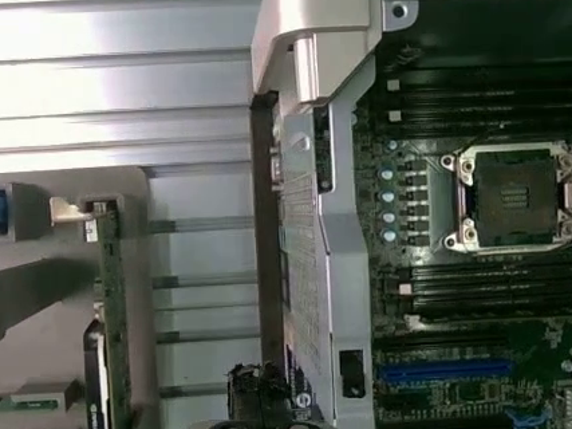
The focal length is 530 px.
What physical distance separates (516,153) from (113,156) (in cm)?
28.1

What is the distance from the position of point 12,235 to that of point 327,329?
21.3 cm

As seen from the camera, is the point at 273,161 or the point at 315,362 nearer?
the point at 315,362

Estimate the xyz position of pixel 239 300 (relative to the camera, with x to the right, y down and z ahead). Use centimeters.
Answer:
(-3.4, 6.2, 37.7)

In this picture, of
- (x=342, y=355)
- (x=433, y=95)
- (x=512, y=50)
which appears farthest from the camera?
(x=433, y=95)

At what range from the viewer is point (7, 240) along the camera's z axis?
31.8cm

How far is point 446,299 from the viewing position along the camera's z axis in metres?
0.375

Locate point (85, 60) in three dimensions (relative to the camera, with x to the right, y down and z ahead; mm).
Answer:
(-142, -108, 363)

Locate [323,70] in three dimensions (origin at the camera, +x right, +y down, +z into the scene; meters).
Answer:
(0.015, -0.058, 0.217)

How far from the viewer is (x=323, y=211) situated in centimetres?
22.9

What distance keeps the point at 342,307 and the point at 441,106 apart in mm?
211

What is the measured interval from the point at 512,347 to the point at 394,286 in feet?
0.322

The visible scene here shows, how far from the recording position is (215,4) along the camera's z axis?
0.373 m

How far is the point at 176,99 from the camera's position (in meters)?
0.370

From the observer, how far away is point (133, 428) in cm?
32.6

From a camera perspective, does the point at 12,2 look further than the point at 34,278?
Yes

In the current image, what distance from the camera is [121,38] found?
365 millimetres

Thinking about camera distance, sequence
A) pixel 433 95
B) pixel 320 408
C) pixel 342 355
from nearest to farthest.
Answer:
pixel 342 355, pixel 320 408, pixel 433 95

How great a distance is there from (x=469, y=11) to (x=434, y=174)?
147 mm

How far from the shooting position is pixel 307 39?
219 millimetres

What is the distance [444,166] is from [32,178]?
286mm

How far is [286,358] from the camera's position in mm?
365

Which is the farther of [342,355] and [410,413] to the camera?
[410,413]
